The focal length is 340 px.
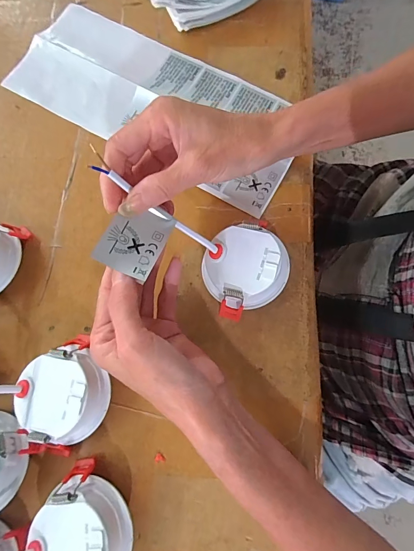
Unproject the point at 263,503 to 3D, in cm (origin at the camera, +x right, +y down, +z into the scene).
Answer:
(3.3, 13.5, 20.2)

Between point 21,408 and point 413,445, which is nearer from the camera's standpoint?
point 21,408

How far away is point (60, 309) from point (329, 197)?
34.8cm

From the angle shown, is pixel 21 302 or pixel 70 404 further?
pixel 21 302

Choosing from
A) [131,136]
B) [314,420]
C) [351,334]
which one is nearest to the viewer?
[131,136]

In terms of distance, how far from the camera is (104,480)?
0.248 m

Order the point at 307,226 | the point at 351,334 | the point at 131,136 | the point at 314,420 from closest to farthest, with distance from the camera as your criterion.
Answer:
the point at 131,136 → the point at 314,420 → the point at 307,226 → the point at 351,334

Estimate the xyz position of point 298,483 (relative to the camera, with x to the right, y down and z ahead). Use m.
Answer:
(0.059, 0.134, 0.218)

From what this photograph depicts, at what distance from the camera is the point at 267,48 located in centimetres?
35.7

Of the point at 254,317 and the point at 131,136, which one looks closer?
the point at 131,136

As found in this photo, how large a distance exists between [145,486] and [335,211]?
1.199 ft

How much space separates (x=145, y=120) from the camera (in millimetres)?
222

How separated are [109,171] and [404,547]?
128.9 cm

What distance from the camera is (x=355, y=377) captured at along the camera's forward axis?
0.339m

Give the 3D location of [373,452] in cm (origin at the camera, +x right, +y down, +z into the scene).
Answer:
(17.2, 18.4, 35.3)

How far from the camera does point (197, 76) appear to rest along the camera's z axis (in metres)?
0.347

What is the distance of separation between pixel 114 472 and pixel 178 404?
0.356 feet

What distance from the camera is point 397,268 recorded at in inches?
12.72

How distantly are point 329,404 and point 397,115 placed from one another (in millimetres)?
303

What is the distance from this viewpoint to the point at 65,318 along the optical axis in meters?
0.290

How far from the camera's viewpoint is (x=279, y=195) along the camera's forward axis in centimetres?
31.4

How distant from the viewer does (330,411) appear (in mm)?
391

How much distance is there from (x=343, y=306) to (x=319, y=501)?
0.623ft
